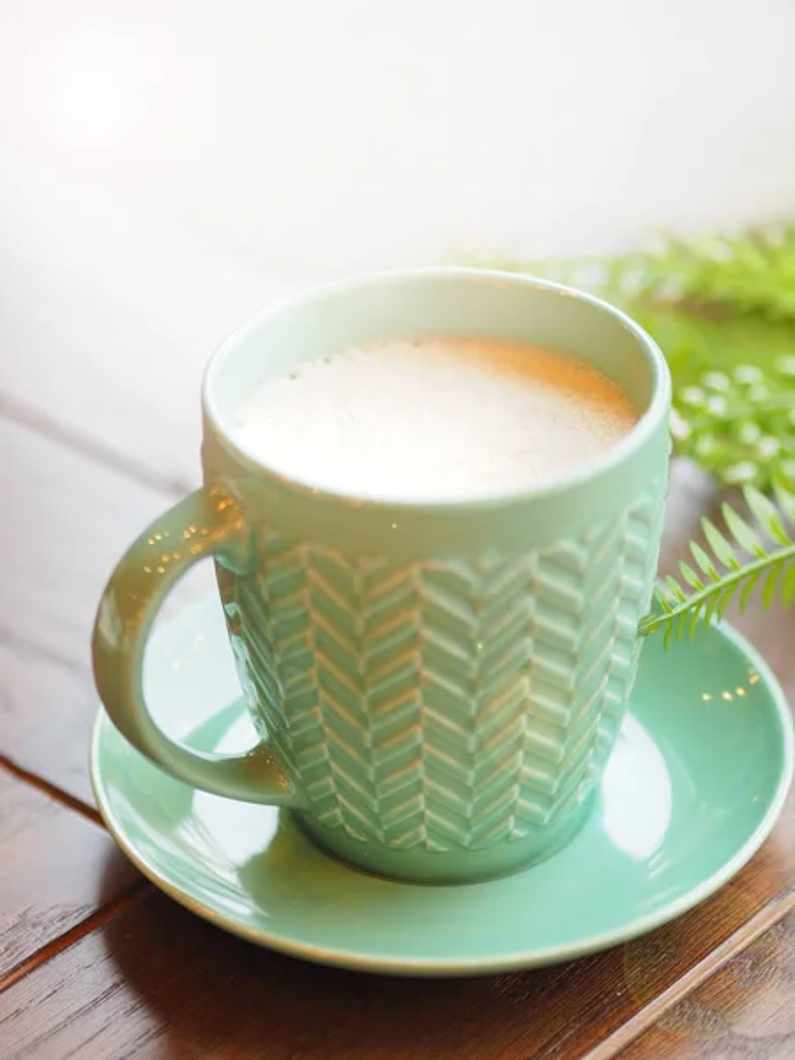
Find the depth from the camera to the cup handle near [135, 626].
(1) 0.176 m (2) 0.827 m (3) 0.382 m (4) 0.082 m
(3) 0.382 m
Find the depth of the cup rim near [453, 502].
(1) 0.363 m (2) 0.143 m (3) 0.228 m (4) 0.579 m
(1) 0.363 m
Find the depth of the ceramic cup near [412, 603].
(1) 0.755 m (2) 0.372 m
(2) 0.372 m
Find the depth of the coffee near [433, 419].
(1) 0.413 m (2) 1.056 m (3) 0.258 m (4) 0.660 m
(1) 0.413 m
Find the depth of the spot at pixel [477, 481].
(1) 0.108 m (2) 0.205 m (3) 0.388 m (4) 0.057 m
(3) 0.388 m
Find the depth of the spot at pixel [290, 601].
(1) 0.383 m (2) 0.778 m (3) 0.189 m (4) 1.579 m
(1) 0.383 m
